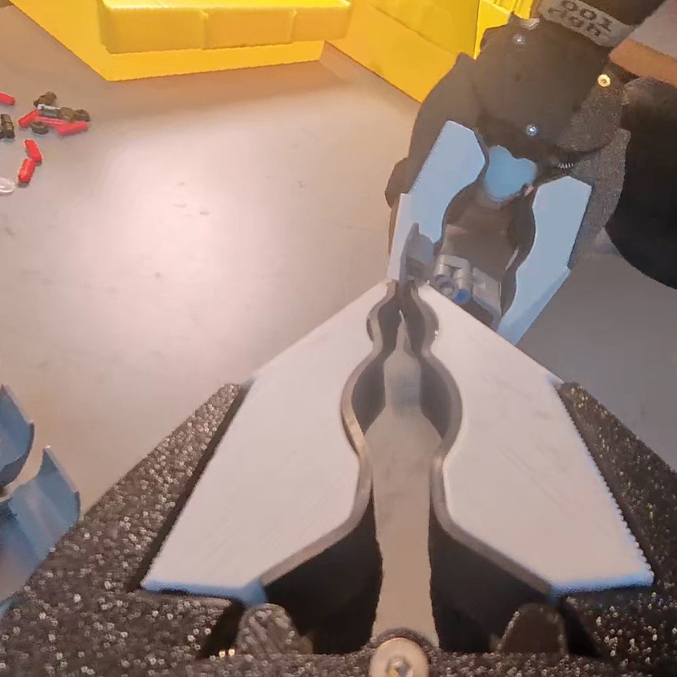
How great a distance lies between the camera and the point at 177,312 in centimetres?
24.2

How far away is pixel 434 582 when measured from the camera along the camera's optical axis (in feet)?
0.259

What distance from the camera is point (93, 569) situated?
0.071 m

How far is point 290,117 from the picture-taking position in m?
0.386

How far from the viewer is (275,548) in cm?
7.0

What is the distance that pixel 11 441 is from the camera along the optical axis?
173 millimetres

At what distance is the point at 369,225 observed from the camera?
31.6cm

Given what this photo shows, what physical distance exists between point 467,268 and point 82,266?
0.555ft

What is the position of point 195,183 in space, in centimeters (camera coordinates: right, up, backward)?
(-7.6, 8.7, -30.9)

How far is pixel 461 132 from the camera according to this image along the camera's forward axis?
23.0 cm

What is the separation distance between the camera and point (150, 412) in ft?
0.679

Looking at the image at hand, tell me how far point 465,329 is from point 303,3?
38.1 centimetres

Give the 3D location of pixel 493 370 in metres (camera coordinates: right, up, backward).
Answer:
(0.031, -0.006, -0.097)

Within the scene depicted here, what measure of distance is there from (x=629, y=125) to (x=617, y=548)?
13.62 inches

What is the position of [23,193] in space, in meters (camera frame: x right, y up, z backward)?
(-0.145, 0.069, -0.275)
